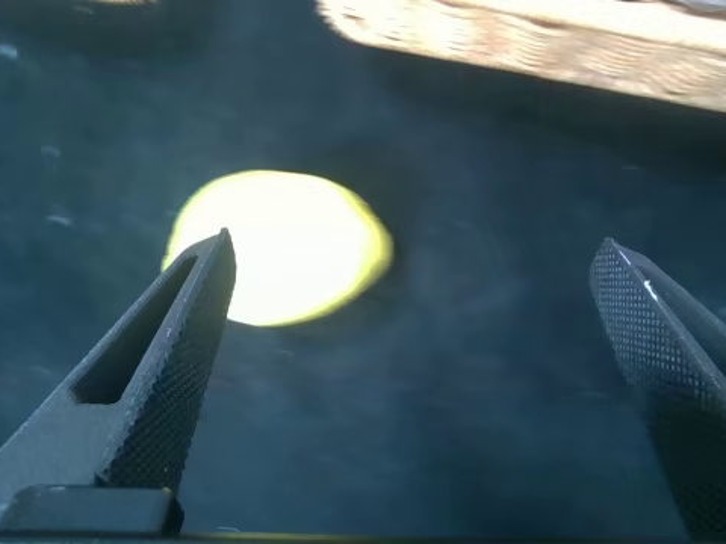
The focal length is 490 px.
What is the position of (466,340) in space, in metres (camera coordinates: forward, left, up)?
(0.232, -0.049, -0.033)

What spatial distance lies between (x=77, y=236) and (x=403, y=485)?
0.706 ft

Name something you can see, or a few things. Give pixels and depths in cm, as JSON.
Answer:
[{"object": "lemon", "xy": [282, 247], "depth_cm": 19.1}]

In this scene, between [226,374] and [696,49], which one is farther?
[226,374]

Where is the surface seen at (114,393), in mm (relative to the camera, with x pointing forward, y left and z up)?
(85, 43, -21)

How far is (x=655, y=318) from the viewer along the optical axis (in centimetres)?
9.7

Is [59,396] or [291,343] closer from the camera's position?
[59,396]

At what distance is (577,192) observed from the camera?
8.54 inches

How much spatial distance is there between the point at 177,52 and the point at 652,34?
0.686ft

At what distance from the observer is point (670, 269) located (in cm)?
21.3

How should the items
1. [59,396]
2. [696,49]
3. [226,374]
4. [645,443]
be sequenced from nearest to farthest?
[59,396], [696,49], [645,443], [226,374]

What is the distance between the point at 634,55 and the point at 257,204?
150 millimetres

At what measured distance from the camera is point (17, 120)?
0.267 m

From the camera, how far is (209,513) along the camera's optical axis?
266 millimetres

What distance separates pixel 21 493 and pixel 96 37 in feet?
0.844

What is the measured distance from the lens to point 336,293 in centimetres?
20.1

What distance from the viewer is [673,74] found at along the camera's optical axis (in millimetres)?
184

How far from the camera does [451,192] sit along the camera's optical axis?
0.746 feet
